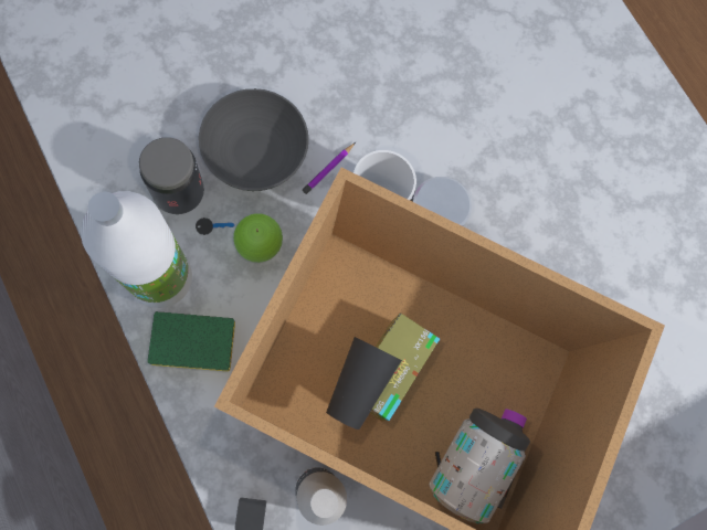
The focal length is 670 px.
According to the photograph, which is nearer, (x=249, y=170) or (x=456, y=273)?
(x=456, y=273)

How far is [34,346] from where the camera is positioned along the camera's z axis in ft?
5.139

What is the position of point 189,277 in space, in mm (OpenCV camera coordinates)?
(-226, 18, 909)

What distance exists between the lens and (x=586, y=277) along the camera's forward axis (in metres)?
0.994

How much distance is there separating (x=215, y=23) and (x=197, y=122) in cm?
16.9

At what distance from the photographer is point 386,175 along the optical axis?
96.8 centimetres

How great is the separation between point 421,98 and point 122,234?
555 mm

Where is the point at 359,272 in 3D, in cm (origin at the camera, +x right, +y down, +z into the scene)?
(0.9, 1.0, 95.8)

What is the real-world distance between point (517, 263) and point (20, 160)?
4.629 feet

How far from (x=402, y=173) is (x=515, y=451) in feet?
1.282

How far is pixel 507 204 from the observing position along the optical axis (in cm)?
100.9

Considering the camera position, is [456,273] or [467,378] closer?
[456,273]

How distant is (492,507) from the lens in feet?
2.586

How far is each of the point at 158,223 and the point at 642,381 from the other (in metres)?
0.548

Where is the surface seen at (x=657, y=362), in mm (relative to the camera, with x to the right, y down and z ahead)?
(434, 140, 975)

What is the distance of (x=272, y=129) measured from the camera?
0.993m

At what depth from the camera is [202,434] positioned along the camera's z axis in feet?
2.903

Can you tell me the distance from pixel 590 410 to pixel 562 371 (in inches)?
5.88

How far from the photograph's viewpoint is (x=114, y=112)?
0.980 meters

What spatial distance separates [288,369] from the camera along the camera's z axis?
3.000 ft
